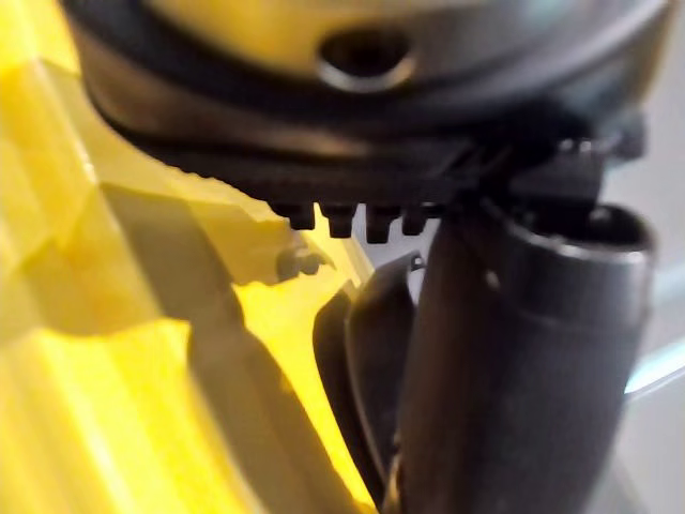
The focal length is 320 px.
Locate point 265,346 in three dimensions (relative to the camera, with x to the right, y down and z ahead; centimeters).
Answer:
(-2.3, 1.8, 8.1)

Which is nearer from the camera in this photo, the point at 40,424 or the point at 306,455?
the point at 40,424

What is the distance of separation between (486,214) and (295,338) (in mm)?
66

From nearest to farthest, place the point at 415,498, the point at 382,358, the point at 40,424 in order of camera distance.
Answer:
the point at 40,424 → the point at 415,498 → the point at 382,358

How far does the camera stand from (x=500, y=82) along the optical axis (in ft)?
0.134

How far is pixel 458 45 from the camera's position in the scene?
0.038 metres

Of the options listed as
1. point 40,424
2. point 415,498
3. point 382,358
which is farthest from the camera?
point 382,358

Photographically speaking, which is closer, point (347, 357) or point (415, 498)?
point (415, 498)

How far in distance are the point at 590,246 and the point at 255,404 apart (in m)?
0.067

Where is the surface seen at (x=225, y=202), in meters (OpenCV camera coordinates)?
(-0.042, -0.023, 0.101)

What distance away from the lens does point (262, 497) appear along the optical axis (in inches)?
2.42

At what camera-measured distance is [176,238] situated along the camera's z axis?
0.238 ft

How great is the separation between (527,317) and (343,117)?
3.8 cm

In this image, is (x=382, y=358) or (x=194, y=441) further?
(x=382, y=358)

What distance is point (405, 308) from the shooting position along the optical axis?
9.8 centimetres

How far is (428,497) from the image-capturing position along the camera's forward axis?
0.065m

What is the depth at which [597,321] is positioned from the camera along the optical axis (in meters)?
0.041

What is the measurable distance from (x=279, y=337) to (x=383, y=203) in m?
0.049

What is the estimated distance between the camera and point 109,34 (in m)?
0.039

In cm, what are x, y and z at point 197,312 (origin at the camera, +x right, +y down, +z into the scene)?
(-3.3, 0.7, 6.6)

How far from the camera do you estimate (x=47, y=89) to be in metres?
0.061

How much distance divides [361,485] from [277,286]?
2.49 inches

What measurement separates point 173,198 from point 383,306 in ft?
0.216
